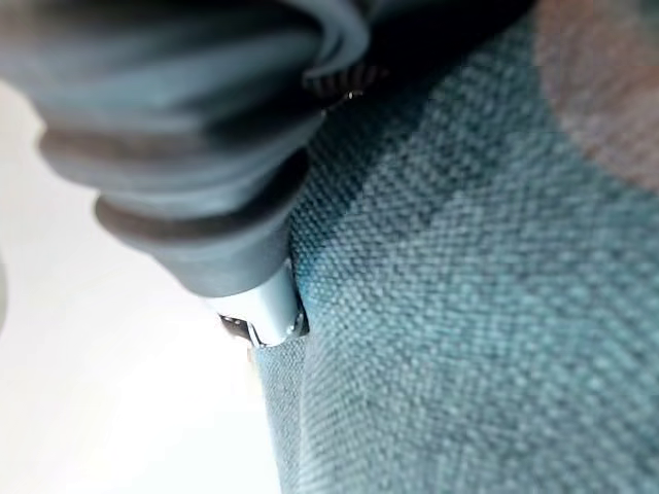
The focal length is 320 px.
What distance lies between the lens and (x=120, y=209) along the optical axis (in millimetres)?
61

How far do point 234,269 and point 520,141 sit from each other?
0.215 ft

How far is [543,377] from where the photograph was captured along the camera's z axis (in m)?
0.064

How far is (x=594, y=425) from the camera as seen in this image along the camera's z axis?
0.172 ft

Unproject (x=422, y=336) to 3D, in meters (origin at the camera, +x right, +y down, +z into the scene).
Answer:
(0.027, 0.018, 0.082)

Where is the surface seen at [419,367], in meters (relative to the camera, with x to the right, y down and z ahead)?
(0.026, 0.027, 0.083)

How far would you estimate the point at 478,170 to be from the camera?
6.7cm

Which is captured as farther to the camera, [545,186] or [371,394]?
[371,394]

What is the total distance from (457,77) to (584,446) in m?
0.070

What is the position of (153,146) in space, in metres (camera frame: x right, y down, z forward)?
(-0.024, -0.017, 0.049)

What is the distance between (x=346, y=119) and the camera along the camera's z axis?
0.259 ft

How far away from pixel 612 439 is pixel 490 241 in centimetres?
3.9

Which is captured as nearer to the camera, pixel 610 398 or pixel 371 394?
pixel 610 398

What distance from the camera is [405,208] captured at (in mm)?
75

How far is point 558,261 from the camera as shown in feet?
0.207

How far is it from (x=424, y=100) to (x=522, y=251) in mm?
38

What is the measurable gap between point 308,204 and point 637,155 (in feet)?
0.213

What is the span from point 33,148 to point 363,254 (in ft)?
2.727

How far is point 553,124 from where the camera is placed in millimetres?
61

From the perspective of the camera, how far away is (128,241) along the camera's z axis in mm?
68

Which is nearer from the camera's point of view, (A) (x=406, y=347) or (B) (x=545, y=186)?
(B) (x=545, y=186)
